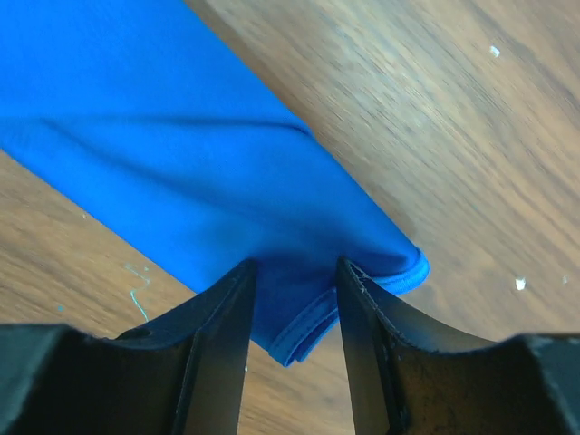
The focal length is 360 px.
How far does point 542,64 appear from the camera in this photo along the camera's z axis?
4.90 inches

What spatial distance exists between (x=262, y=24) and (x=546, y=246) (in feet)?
0.491

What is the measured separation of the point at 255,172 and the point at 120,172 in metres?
0.049

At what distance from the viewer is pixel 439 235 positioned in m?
0.153

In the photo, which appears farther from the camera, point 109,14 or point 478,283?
point 478,283

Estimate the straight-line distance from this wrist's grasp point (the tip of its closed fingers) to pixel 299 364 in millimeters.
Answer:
65

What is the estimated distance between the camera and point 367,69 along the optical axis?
124mm

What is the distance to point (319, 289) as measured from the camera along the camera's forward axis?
153 mm

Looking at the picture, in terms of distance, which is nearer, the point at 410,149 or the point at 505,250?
the point at 410,149

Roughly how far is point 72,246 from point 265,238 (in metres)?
0.082

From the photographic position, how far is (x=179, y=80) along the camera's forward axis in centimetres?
11.7

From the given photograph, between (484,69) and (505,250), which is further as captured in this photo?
(505,250)

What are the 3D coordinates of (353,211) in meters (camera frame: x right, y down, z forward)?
(0.022, -0.005, 0.140)

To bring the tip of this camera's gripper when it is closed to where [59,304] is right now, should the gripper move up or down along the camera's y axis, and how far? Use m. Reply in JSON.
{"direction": "down", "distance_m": 0.020}

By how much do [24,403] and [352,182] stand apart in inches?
4.72

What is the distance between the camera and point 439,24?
0.388ft

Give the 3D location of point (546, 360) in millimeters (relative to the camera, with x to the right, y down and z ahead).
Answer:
(23, 12, 32)

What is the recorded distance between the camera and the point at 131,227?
14.2 centimetres

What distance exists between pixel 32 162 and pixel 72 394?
0.394ft

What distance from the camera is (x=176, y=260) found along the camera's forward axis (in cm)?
14.7

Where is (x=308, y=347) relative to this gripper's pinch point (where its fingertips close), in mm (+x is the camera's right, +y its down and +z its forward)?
(6, 37, 9)

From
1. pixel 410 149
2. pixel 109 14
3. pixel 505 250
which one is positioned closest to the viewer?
pixel 109 14

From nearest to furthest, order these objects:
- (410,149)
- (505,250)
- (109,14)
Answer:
1. (109,14)
2. (410,149)
3. (505,250)

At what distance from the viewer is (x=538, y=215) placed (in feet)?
0.493

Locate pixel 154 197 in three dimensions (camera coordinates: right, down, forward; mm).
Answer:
(-54, -10, 136)

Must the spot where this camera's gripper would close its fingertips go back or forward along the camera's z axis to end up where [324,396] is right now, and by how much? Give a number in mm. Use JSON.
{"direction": "forward", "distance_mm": 45}

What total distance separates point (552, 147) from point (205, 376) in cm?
14.8
